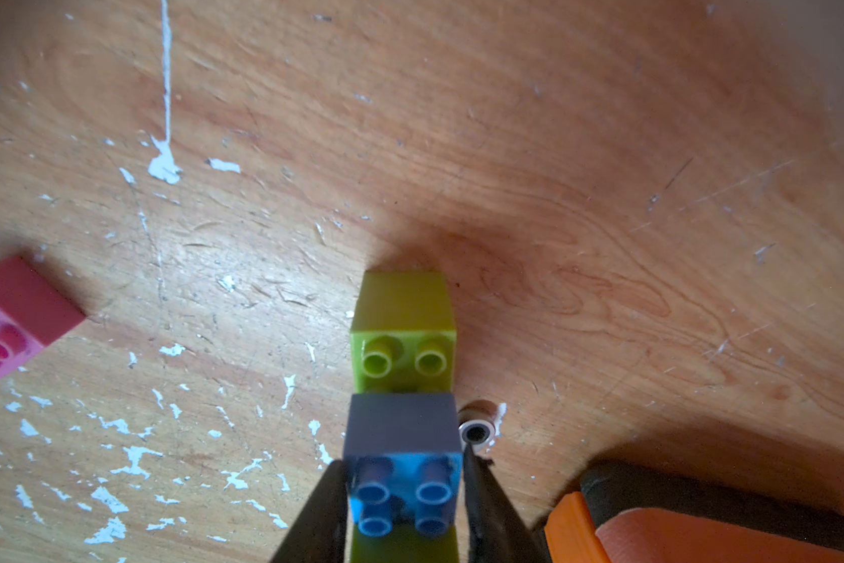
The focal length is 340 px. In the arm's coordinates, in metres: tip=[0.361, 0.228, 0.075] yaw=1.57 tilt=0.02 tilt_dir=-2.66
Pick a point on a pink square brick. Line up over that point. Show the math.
Pink square brick: at (15, 330)
Going straight down, the gripper lands at: (410, 479)
Error right in the image ≈ -0.144 m
Error up in the image ≈ 0.020 m
Image right, in the arm's axes = (cos(yaw), sin(yaw)) = (cos(1.57), sin(1.57)) = (0.001, 1.000)
Image up, in the arm's axes = (-sin(yaw), cos(yaw)) = (-1.000, 0.001)
Move = error right × image right + error up × image up = -0.144 × (0.001, 1.000) + 0.020 × (-1.000, 0.001) = (-0.020, -0.144) m
Target = tip + move = (0.361, 0.228) + (-0.020, -0.144) = (0.341, 0.084) m
Length of the move = √((-0.020)² + (-0.144)²) = 0.145 m
Lined up before moving (within 0.02 m)? 0.145 ≥ 0.02, so no
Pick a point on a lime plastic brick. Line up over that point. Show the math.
Lime plastic brick: at (402, 330)
Going straight down, the gripper lands at: (410, 479)
Error right in the image ≈ -0.003 m
Error up in the image ≈ 0.034 m
Image right, in the arm's axes = (cos(yaw), sin(yaw)) = (cos(1.57), sin(1.57)) = (0.001, 1.000)
Image up, in the arm's axes = (-sin(yaw), cos(yaw)) = (-1.000, 0.001)
Move = error right × image right + error up × image up = -0.003 × (0.001, 1.000) + 0.034 × (-1.000, 0.001) = (-0.034, -0.003) m
Target = tip + move = (0.361, 0.228) + (-0.034, -0.003) = (0.327, 0.225) m
Length of the move = √((-0.034)² + (-0.003)²) = 0.034 m
Lined up before moving (within 0.02 m)? 0.034 ≥ 0.02, so no
